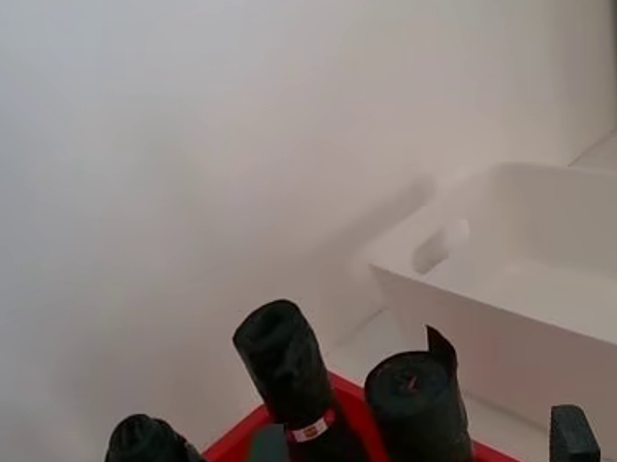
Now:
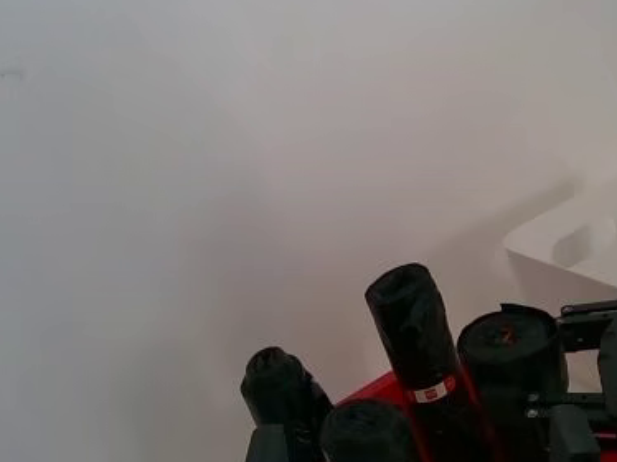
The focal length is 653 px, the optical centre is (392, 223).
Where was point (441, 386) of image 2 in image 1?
[320, 423]
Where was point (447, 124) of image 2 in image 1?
[297, 137]
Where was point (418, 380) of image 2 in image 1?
[296, 420]
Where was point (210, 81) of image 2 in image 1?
[27, 112]
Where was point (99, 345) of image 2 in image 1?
out of view
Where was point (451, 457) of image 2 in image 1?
out of view
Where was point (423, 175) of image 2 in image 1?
[276, 192]
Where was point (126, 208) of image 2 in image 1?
out of view
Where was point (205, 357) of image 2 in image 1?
[50, 417]
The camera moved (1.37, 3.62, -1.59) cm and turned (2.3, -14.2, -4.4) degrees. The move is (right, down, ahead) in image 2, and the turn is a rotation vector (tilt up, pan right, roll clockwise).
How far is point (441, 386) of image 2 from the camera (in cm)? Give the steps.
In image 1: (320, 423)
Lens distortion: small
Without the rotation = (320, 423) rotated by (-2.3, 14.2, 4.4) degrees = (466, 452)
Parallax in y = 452 − 386 = 66 px
Pixels from centre = 452 − 223 = 229 px
Depth = (focal length × move down − pixels from centre × move ahead) ÷ parallax = (653 × 3.62 − 229 × (-1.59)) ÷ 66 = (2363.86 − (-364.11)) ÷ 66 = 2727.97 ÷ 66 = 41.3 cm
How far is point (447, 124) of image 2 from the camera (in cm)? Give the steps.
In image 1: (297, 137)
Lens distortion: small
Without the rotation = (297, 137) rotated by (-2.3, 14.2, 4.4) degrees = (465, 163)
Parallax in y = 163 − 124 = 39 px
Pixels from centre = 163 − 223 = -60 px
Depth = (focal length × move down − pixels from centre × move ahead) ÷ parallax = (653 × 3.62 − (-60) × (-1.59)) ÷ 39 = (2363.86 − 95.4) ÷ 39 = 2268.46 ÷ 39 = 58.2 cm
